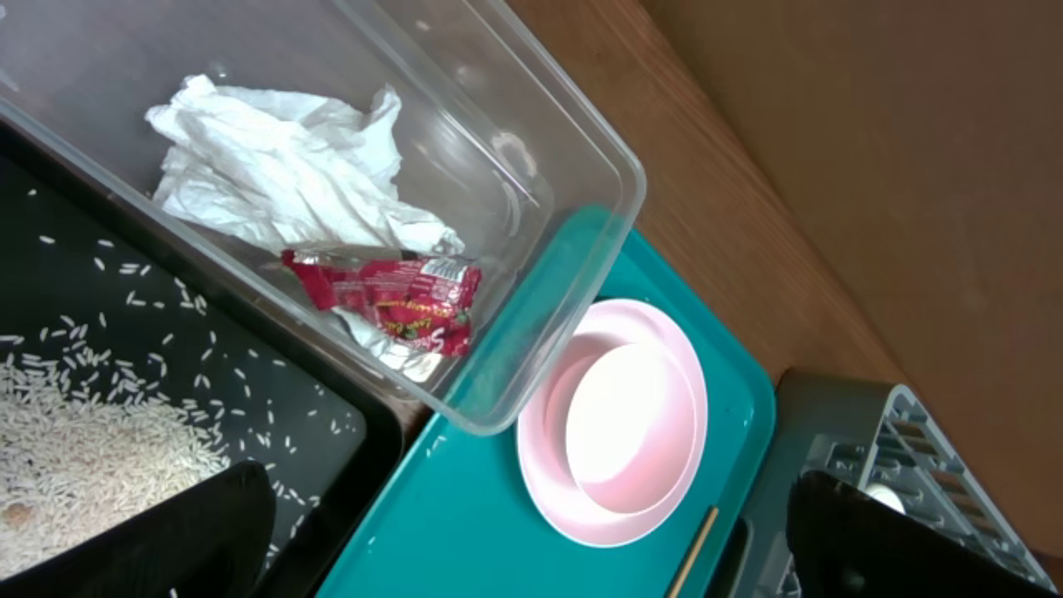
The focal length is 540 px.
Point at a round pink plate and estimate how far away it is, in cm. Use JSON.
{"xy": [622, 323], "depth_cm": 42.5}
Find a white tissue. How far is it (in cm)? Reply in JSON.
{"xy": [283, 160], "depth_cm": 27.0}
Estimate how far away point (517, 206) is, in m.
0.390
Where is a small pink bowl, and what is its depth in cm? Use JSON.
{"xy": [633, 416], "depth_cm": 43.8}
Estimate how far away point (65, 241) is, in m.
0.258
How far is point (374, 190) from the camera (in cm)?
29.2
